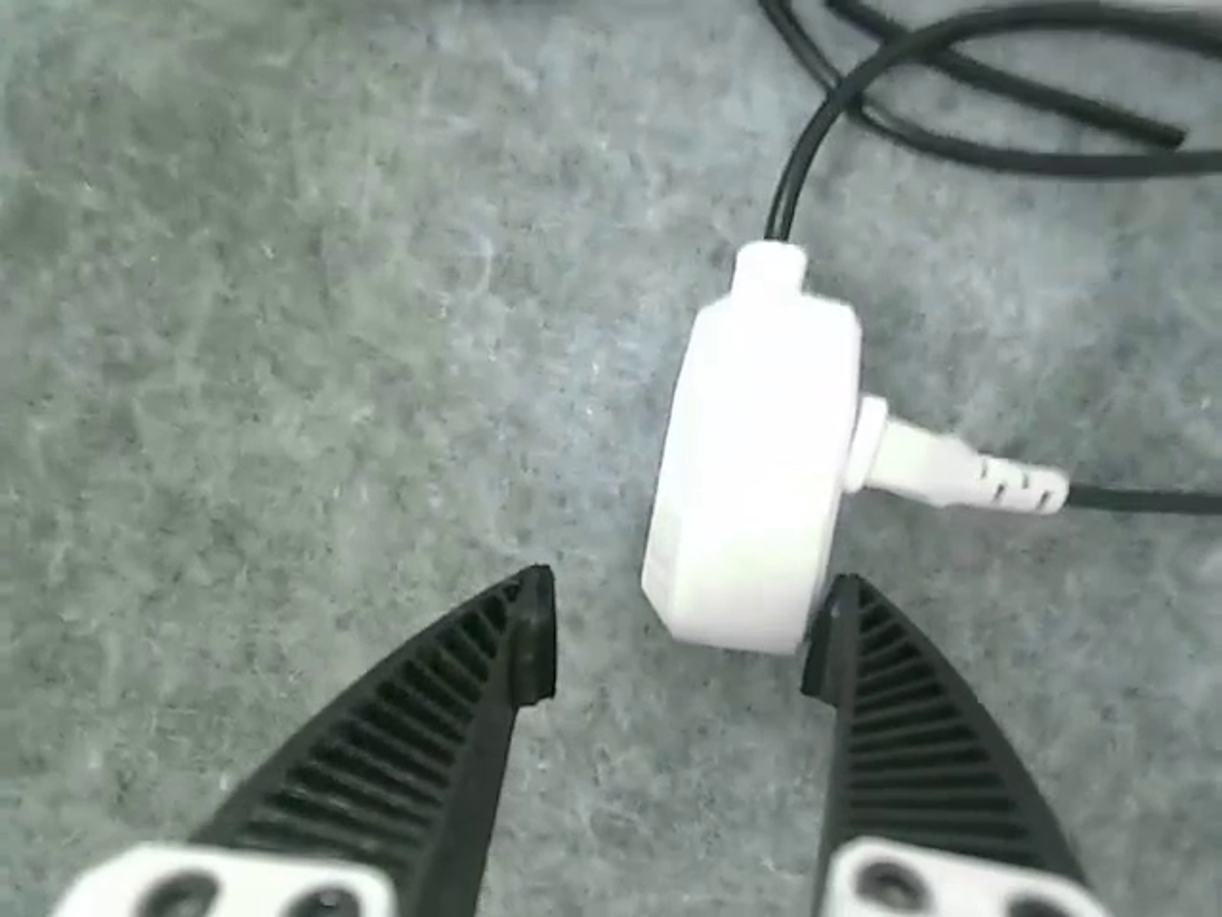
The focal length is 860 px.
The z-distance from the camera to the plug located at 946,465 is 0.128 meters.
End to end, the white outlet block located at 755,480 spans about 0.060 meters.
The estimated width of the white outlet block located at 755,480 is 0.026 meters.
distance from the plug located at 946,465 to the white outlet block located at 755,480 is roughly 0.031 meters
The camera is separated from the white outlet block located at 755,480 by 0.119 meters.
